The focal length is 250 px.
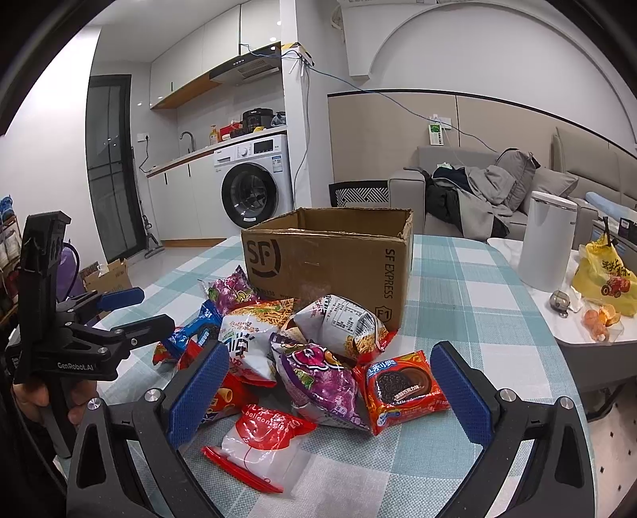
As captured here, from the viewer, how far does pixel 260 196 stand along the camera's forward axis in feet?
6.09

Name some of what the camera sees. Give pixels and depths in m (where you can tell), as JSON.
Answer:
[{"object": "purple bag", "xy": [322, 382], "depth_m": 0.177}, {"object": "clear red-printed bag", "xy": [262, 442]}, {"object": "white canister", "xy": [548, 238]}, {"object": "red Oreo pack", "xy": [402, 386], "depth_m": 0.177}, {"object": "yellow bag", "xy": [605, 279]}]

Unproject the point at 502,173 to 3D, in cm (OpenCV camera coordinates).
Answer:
(124.4, -73.6, 132.4)

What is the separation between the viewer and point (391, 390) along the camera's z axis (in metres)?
0.17

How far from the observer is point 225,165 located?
70.00 inches

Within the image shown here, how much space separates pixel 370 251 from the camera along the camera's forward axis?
0.25 meters

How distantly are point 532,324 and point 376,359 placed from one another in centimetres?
23.8

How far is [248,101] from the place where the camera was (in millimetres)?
1997

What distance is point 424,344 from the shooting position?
0.26m

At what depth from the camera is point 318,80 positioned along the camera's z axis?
4.920 ft

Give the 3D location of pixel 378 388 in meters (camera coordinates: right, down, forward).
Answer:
(0.038, 0.090, 0.178)

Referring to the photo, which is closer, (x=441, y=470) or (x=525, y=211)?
(x=441, y=470)

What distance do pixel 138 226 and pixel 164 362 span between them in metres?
3.08

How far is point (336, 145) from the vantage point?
6.747 feet

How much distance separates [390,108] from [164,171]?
245.1 cm

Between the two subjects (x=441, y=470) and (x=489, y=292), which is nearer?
(x=441, y=470)

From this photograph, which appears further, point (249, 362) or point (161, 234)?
point (161, 234)

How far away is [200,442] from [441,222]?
58.01 inches
